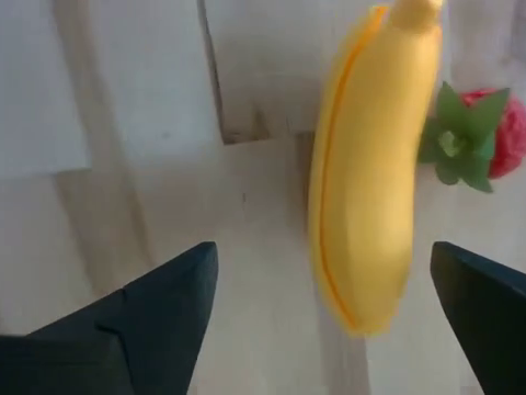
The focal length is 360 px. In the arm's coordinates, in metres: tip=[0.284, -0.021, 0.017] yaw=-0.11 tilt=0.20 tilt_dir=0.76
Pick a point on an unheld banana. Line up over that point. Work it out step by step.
Unheld banana: at (374, 175)
Where the gripper would land: (336, 259)
Gap right in the picture ≈ 0.008 m
Gap up in the picture ≈ 0.027 m
Picture right, in the arm's axes = (cos(yaw), sin(yaw)) = (cos(-0.11), sin(-0.11)) = (0.994, -0.110)
Picture up, in the arm's axes = (-sin(yaw), cos(yaw)) = (0.110, 0.994)
Move = gap right × picture right + gap up × picture up = 0.008 × (0.994, -0.110) + 0.027 × (0.110, 0.994) = (0.011, 0.026) m
New position = tip + move = (0.284, -0.021) + (0.011, 0.026) = (0.295, 0.005) m
Distance to move = √(0.011² + 0.026²) = 0.028 m
Lined up before moving (within 0.02 m)? 0.028 ≥ 0.02, so no
